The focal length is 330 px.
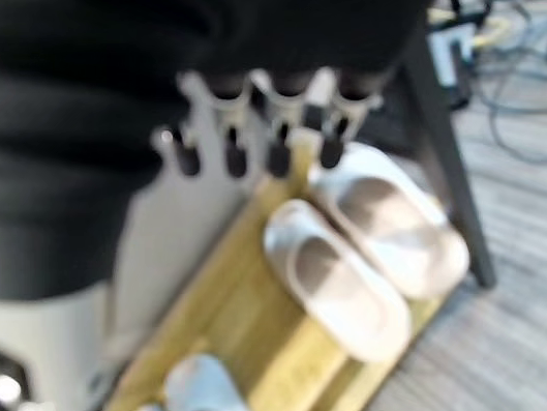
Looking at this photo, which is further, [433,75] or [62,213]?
[433,75]

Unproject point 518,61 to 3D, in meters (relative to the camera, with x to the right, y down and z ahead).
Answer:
(0.531, -0.310, 0.738)

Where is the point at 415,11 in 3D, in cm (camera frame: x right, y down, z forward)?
(3.5, -4.7, 8.4)

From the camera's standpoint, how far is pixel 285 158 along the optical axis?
0.159m

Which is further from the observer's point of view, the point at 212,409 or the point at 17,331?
the point at 212,409

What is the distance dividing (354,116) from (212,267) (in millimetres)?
416

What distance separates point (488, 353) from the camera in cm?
53.8

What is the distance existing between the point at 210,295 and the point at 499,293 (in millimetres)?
497

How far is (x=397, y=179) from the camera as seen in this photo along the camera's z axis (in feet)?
1.319

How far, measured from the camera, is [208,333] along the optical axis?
1.680 feet

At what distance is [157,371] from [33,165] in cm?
52.4

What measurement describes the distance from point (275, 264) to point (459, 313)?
0.380 meters

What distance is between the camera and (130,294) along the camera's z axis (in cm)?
46.9

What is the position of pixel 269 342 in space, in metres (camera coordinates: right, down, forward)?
(-0.005, 0.191, 0.446)

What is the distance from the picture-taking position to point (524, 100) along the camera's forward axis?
27.28 inches

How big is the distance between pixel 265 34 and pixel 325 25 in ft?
0.048

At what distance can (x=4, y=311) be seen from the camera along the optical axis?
0.083 m

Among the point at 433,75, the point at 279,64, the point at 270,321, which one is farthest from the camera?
the point at 270,321

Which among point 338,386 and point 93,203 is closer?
point 93,203

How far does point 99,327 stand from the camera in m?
0.106

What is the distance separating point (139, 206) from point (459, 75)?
0.735 m

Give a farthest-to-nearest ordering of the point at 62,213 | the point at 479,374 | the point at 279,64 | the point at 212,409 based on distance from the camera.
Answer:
the point at 479,374 → the point at 212,409 → the point at 279,64 → the point at 62,213

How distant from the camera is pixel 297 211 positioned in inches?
18.21
